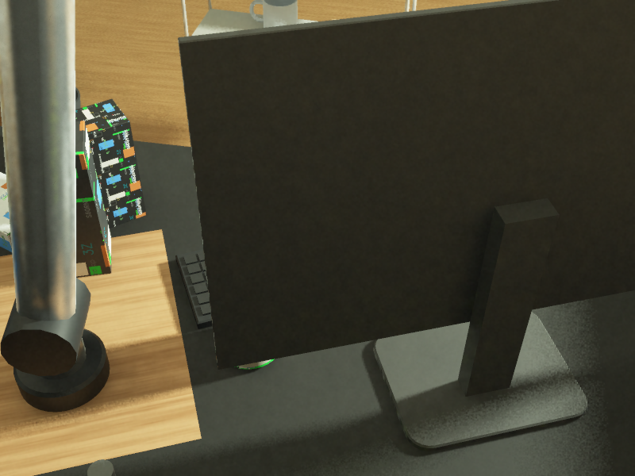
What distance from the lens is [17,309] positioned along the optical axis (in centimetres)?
85.4

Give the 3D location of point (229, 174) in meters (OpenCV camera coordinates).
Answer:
(-0.072, -0.052, 0.662)

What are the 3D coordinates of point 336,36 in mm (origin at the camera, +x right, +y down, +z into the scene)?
(15, -150, 600)

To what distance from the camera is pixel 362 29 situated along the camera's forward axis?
60.1 centimetres

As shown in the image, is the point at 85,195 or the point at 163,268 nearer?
the point at 85,195

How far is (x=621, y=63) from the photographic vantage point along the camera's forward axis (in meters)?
0.69

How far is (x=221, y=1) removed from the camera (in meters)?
3.46

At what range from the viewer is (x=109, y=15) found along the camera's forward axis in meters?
3.36

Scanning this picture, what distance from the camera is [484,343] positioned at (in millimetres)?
869

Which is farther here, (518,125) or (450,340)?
(450,340)

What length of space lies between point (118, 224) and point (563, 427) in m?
0.66

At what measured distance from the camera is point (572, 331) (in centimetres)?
101.8

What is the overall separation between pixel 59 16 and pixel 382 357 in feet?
1.80

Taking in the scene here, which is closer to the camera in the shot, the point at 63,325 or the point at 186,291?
the point at 63,325

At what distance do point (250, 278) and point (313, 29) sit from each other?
10.04 inches

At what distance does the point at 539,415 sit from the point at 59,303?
1.783 ft

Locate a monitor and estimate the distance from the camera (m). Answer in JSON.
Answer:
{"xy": [419, 197], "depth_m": 0.734}

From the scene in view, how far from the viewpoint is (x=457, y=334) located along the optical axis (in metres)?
1.00
